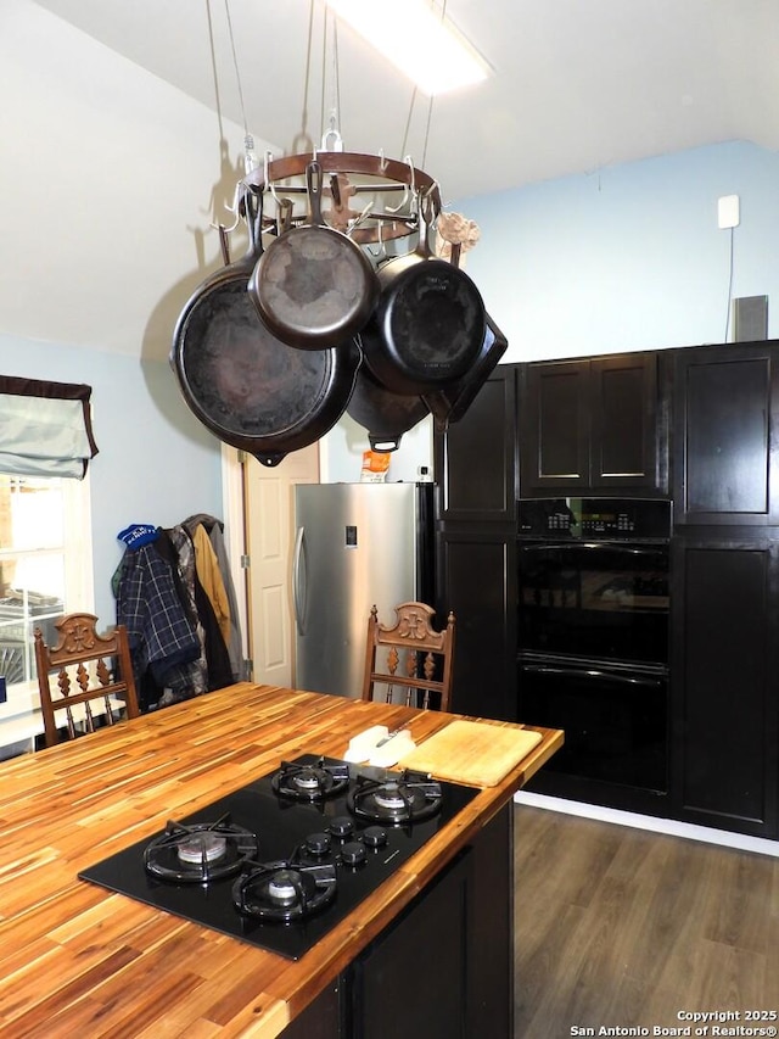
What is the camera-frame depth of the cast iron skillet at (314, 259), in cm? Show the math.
Edges: (314, 161), (318, 351)
Real size across the line of sight: about 33.3 cm
Size in the image = sqrt((318 - 314)^2 + (351 - 161)^2) = 190 px
Focal length: about 740 px
Depth = focal length * real size / size in the image = 740 * 33.3 / 190 = 129.7 cm
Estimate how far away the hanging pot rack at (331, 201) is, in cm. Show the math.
Edges: (239, 187), (441, 208)
Real size across the line of sight: about 38.5 cm
Size in the image = sqrt((441 - 239)^2 + (208 - 187)^2) = 203 px
Depth = focal length * real size / size in the image = 740 * 38.5 / 203 = 140.3 cm
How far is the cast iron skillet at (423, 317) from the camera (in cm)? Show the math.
Edges: (424, 255), (424, 398)
Real size across the line of sight: about 27.6 cm
Size in the image = 398 - 255 = 143 px
Depth = focal length * real size / size in the image = 740 * 27.6 / 143 = 142.8 cm
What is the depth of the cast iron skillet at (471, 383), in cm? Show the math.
Edges: (501, 331), (435, 419)
Real size across the line of sight: about 23.9 cm
Size in the image = sqrt((501 - 435)^2 + (419 - 331)^2) = 110 px
Depth = focal length * real size / size in the image = 740 * 23.9 / 110 = 160.8 cm
